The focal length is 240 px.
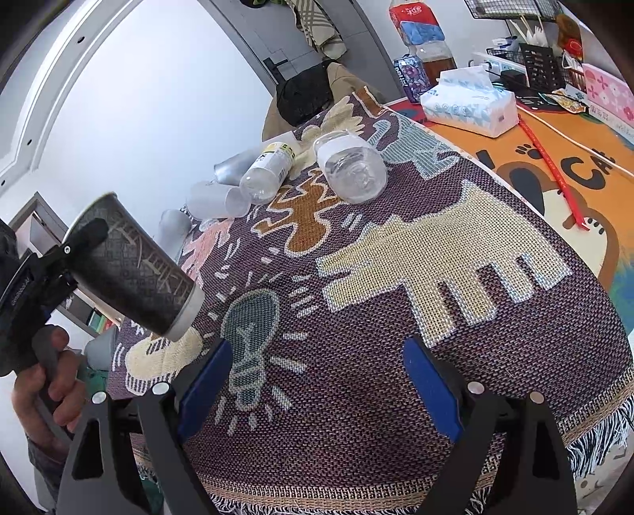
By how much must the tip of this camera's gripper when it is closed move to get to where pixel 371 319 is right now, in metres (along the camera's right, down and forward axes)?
(0.038, -0.002, 0.041)

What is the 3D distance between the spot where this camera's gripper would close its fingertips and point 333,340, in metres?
0.05

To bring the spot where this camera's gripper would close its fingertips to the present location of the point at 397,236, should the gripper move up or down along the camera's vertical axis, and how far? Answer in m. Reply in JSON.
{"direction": "up", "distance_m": 0.067}

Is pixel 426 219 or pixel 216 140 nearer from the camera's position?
pixel 426 219

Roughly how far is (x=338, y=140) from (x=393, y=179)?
0.08 m

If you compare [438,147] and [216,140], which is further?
[216,140]

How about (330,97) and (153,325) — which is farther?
(330,97)

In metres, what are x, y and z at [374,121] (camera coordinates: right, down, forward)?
(0.116, -0.301, 0.414)

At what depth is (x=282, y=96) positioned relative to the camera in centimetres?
87.4

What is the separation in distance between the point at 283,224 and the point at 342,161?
11.5 cm

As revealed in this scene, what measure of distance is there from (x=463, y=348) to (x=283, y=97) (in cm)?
113.2

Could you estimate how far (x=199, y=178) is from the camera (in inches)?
68.51

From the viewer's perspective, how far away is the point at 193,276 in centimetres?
36.5

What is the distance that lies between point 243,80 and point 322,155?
1647 millimetres

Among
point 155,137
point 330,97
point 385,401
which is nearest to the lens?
point 385,401

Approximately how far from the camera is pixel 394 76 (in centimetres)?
130.0

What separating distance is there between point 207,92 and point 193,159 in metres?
0.56

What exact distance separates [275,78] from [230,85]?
329 millimetres

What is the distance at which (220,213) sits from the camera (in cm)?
42.9

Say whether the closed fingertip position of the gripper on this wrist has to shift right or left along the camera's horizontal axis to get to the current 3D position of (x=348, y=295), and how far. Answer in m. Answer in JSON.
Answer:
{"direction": "right", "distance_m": 0.024}

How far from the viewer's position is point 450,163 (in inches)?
8.52

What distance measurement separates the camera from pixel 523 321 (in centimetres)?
10.8

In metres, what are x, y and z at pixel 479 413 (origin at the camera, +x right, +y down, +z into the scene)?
(0.047, 0.042, 0.050)

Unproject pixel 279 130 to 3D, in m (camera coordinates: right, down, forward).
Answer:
(-0.174, -0.650, 0.976)

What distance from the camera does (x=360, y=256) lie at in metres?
0.21

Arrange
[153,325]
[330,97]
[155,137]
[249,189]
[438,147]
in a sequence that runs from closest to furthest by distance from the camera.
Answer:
[153,325] < [438,147] < [249,189] < [330,97] < [155,137]

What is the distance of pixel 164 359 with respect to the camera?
27.0cm
